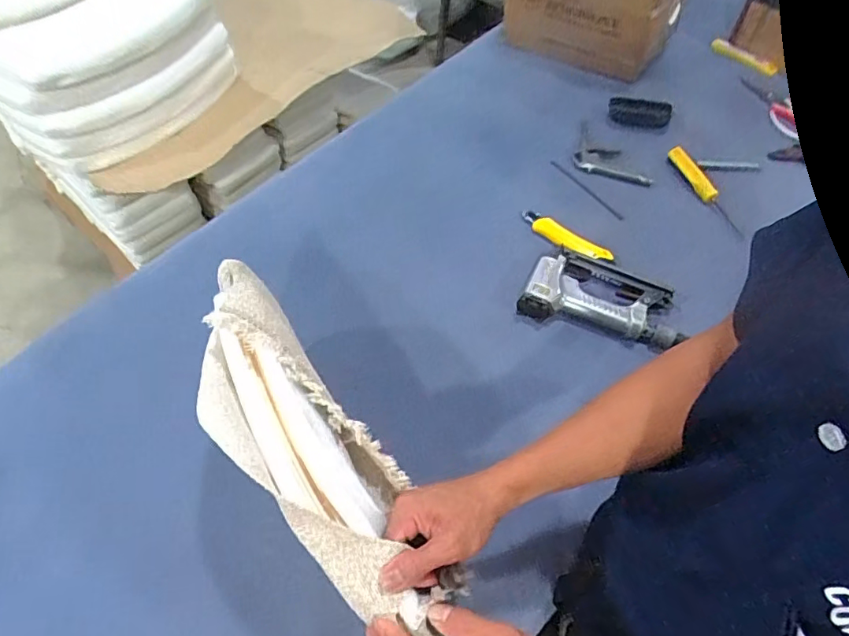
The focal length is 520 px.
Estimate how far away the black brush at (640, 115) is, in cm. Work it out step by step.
Opposite edges: (608, 108), (671, 117)
Physical size across the view ≈ 11.4 cm
Apparent size = √((671 - 608)² + (117 - 108)²) = 64 px
Depth = focal length × physical size / apparent size = 520 × 11.4 / 64 = 92.6 cm
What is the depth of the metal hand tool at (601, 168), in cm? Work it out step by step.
Opposite edges: (572, 161), (652, 180)
Physical size across the view ≈ 14.0 cm
Apparent size = √((652 - 572)² + (180 - 161)²) = 82 px
Depth = focal length × physical size / apparent size = 520 × 14.0 / 82 = 88.8 cm
